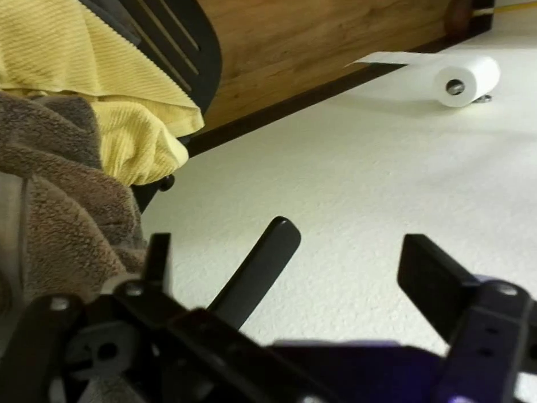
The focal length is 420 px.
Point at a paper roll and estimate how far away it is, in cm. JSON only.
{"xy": [468, 77], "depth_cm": 108.9}
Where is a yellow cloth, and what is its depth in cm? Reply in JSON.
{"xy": [22, 40], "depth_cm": 45.4}
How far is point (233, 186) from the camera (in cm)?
97.2
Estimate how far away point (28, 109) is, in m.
0.344
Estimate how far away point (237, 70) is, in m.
1.346
